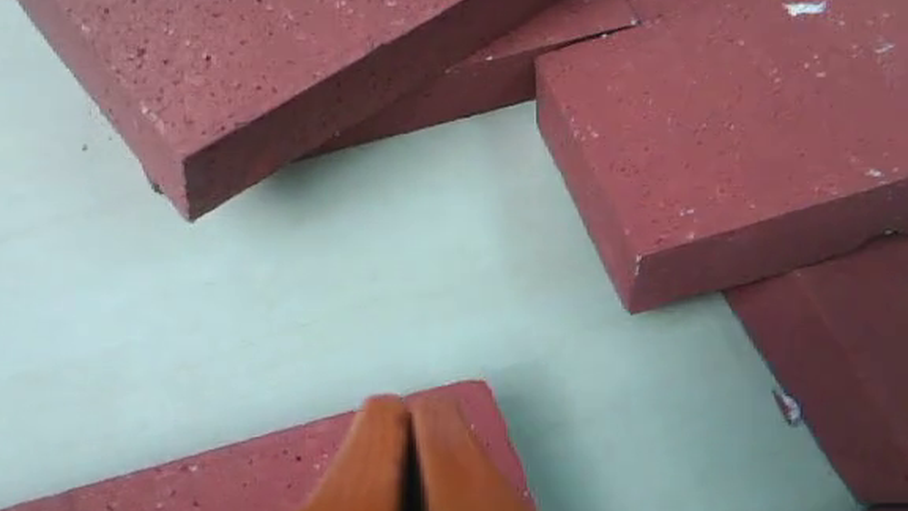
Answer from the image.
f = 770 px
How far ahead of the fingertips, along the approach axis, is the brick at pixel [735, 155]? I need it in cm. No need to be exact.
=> 20 cm
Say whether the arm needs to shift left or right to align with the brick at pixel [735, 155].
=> Right
